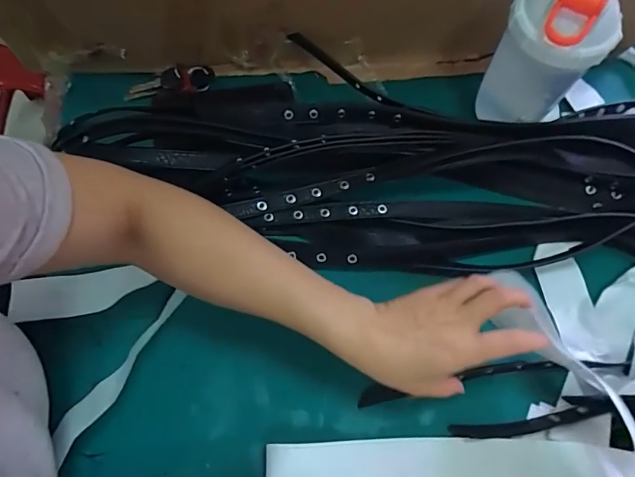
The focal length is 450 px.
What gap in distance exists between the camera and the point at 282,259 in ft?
1.187

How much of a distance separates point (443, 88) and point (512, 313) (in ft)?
1.035

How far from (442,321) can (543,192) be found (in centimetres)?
24.9

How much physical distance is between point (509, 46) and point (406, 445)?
40.2cm

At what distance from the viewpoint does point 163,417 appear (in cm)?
41.1

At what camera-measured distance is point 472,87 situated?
0.571 meters

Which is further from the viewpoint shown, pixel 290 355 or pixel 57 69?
pixel 57 69

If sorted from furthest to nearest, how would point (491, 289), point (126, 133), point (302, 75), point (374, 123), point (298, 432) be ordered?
point (302, 75)
point (374, 123)
point (126, 133)
point (298, 432)
point (491, 289)

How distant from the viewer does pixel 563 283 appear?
1.532 feet

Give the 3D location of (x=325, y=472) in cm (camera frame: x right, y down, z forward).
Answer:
(0.7, 19.8, 37.9)

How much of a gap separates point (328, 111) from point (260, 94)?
91 millimetres

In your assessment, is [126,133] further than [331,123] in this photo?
No

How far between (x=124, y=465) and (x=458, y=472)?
11.63 inches

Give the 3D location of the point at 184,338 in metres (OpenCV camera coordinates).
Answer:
(-0.130, 0.098, 0.437)

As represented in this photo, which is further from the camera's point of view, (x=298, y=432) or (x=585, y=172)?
(x=585, y=172)

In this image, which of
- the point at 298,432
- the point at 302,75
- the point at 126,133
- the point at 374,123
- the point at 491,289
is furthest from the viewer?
the point at 302,75

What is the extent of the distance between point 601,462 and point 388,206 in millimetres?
291

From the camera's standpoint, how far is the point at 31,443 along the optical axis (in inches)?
11.51

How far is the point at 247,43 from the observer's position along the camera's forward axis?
51.4cm

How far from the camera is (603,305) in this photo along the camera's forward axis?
0.466m

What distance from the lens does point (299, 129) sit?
50.6 centimetres

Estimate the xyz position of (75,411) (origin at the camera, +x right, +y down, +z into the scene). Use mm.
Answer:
(-212, 152, 392)

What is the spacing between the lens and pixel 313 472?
0.377m
